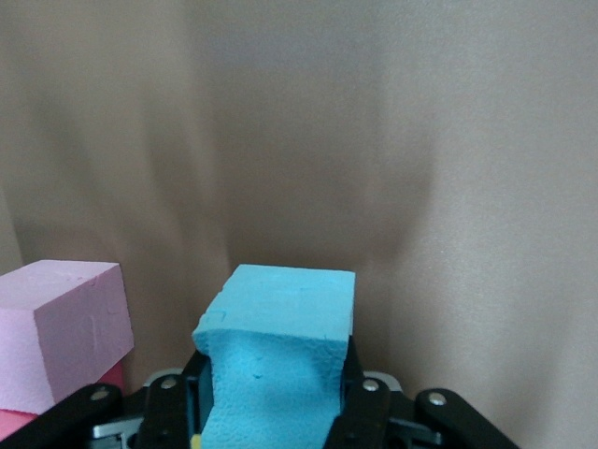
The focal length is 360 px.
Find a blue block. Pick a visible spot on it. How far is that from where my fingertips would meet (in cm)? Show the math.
Where the fingertips would meet: at (279, 365), depth: about 16.4 cm
Blue block: at (273, 332), depth: about 12.4 cm
Ahead = object depth - fingertip depth = 12.4 - 16.4 = -4.0 cm
Right of the fingertips: about 0.1 cm
Down from the fingertips: about -2.7 cm
Total distance = sqrt(ahead^2 + right^2 + down^2) = sqrt((-4.0)^2 + 0.1^2 + (-2.7)^2) = 4.8 cm
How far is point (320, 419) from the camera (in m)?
0.13
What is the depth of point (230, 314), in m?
0.13
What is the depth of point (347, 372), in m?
0.13
